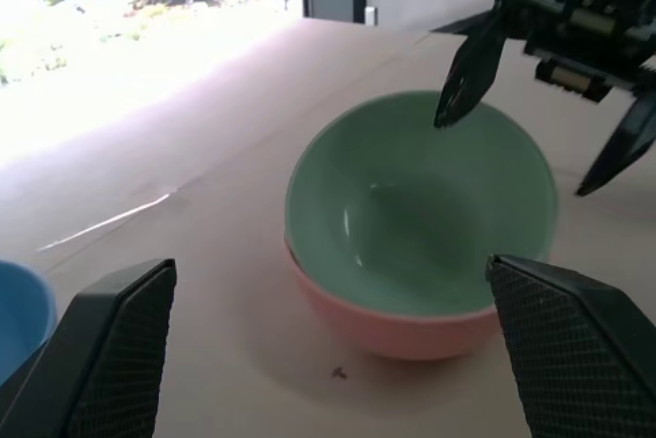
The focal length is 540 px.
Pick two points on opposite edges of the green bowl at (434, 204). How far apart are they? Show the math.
True size ≈ 12.8 cm
Edge pixels: (287, 204), (556, 204)
Apparent size = 556 - 287 = 269 px
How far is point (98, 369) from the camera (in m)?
0.065
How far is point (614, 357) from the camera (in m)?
0.066
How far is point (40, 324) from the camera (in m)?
0.271
